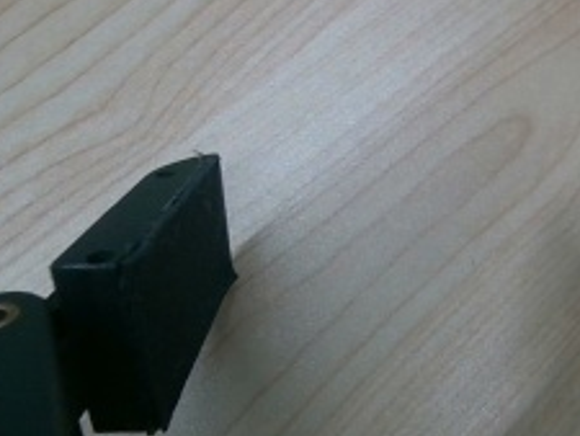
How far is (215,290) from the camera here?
0.311 ft

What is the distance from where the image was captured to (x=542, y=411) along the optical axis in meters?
0.091

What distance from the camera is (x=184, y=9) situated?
0.138 m

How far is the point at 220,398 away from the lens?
10.1cm

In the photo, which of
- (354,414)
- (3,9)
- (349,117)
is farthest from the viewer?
(3,9)

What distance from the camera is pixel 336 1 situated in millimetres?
133

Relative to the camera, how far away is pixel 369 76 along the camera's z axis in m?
0.123

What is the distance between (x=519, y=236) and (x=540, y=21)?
55 millimetres

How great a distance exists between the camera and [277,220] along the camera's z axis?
11.2 cm

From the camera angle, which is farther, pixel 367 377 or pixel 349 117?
pixel 349 117

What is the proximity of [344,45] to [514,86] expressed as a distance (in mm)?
40

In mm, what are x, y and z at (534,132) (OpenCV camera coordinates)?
(52, -18, 112)

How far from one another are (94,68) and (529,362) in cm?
11.1

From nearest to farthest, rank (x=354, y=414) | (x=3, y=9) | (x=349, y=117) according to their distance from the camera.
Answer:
(x=354, y=414) → (x=349, y=117) → (x=3, y=9)

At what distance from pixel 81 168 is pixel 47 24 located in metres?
0.042

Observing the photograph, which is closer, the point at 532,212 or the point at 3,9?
the point at 532,212

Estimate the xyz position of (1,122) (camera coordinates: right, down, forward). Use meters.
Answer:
(-0.060, -0.020, 0.130)

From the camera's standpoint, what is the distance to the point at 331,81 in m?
0.124

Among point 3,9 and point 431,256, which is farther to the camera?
point 3,9

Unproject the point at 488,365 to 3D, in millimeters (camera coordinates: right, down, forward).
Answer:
(35, 26, 95)

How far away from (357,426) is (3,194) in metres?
0.083

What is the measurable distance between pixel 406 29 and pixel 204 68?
0.047 m

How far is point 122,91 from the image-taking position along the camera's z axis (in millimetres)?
130
